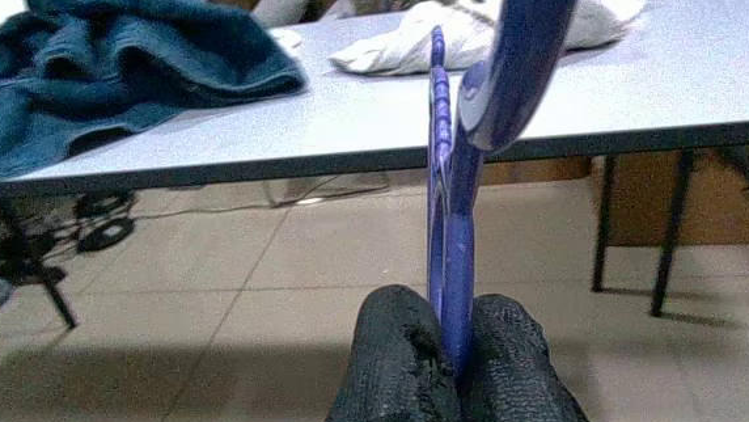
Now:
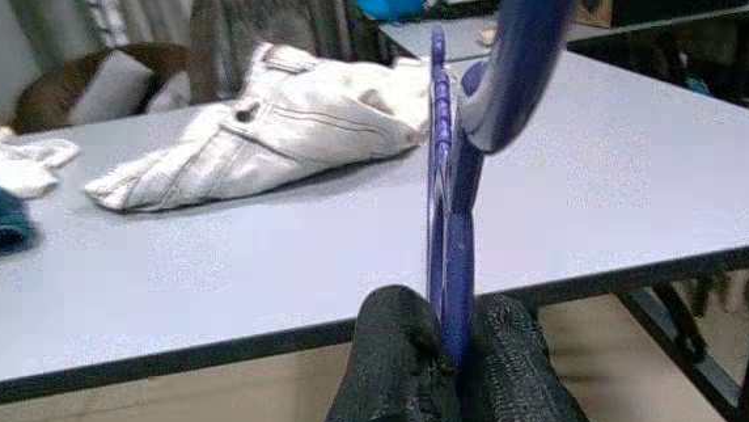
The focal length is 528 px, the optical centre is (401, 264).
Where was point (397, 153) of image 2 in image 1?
[601, 44]
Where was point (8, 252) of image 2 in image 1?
[285, 94]
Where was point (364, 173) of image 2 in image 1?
[572, 57]
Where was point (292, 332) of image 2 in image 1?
[546, 140]
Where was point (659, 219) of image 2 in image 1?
out of view
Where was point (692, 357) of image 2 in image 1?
out of view
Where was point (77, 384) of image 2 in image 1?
[384, 163]
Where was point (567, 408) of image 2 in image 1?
on the gripper
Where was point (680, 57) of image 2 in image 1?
out of view
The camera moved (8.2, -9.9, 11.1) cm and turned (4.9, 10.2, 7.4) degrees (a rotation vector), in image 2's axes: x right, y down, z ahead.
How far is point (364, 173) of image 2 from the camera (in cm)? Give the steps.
Match in image 1: (572, 57)
Lens distortion: small
Corrected for the turn = (572, 57) rotated by (-4.9, -10.2, -7.4) degrees = (446, 101)
Shift in x = 446 - 364 = 82 px
Pixels from centre = 446 - 401 = 45 px
Depth = (focal length * move right - pixels from centre * move ahead) / shift = (528 * 8.2 - 45 * 11.1) / 82 = (4329.6 - 499.5) / 82 = 3830.1 / 82 = 46.7 cm
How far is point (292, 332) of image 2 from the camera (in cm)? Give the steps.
Match in image 1: (546, 140)
Lens distortion: small
Corrected for the turn = (546, 140) rotated by (-4.9, -10.2, -7.4) degrees = (434, 179)
Shift in y = 179 - 332 = -153 px
Pixels from centre = 179 - 264 = -85 px
Depth = (focal length * move down - pixels from centre * move ahead) / shift = (528 * (-9.9) - (-85) * 11.1) / (-153) = (-5227.2 - (-943.5)) / (-153) = -4283.7 / (-153) = 28.0 cm
